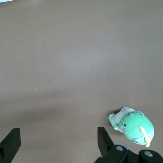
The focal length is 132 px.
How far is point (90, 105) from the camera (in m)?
0.603
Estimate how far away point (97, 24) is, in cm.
57.8
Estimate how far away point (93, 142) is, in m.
0.614
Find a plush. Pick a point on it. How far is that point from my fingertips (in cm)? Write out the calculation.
Where the fingertips would meet: pixel (59, 129), depth ~ 16.4 cm
Plush: pixel (132, 125), depth ~ 43.2 cm
Forward = object depth - fingertip depth = 43.2 - 16.4 = 26.8 cm
Right of the fingertips ~ 22.7 cm
Down from the fingertips ~ 8.5 cm
Total distance = sqrt(forward**2 + right**2 + down**2) = sqrt(26.8**2 + 22.7**2 + 8.5**2) = 36.1 cm
